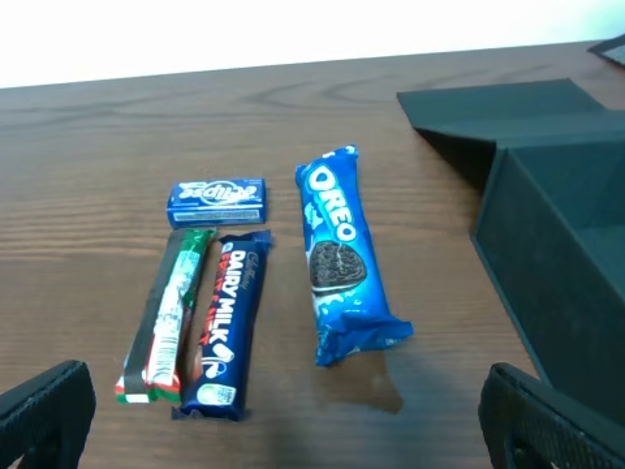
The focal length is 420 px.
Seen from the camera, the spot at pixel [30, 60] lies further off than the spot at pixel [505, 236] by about 0.282 m.
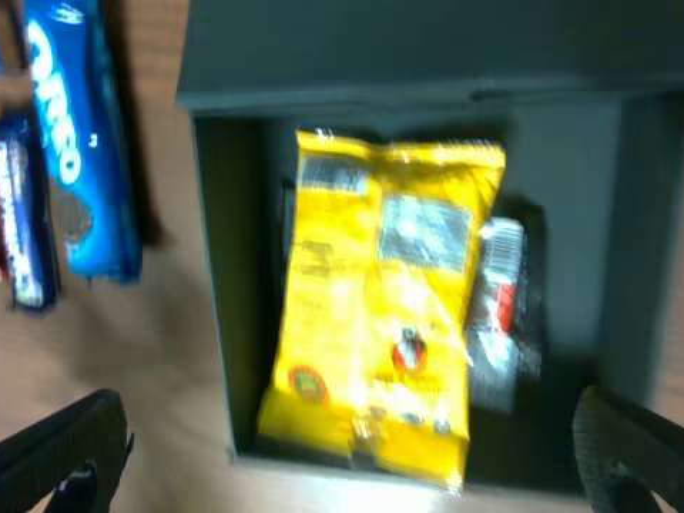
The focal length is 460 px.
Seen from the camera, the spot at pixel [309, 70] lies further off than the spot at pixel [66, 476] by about 0.107 m.
